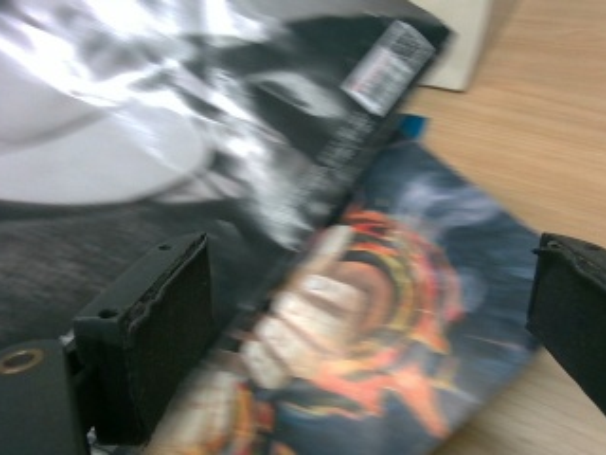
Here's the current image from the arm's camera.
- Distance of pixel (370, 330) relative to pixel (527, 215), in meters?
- 0.110 meters
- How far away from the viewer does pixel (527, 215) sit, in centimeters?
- 17.6 centimeters
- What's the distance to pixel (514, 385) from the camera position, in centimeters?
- 14.1 centimeters
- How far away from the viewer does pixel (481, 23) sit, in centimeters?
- 21.5 centimeters
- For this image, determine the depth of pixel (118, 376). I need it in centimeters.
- 6.2 centimeters
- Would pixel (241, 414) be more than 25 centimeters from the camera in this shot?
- no
